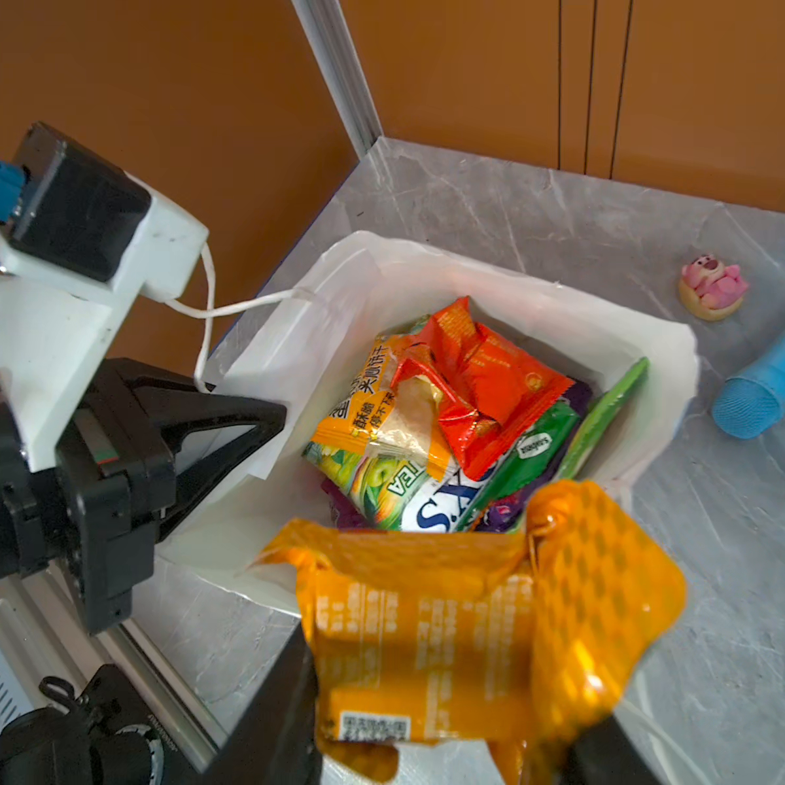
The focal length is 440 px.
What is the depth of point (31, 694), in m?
0.465
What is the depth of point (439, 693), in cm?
7.8
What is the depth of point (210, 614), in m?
0.453
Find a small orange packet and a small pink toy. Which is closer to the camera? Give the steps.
Small orange packet: pixel (496, 385), depth ≈ 24.6 cm
Small pink toy: pixel (710, 284), depth ≈ 43.5 cm
Compare the depths: 24.6 < 43.5
Answer: small orange packet
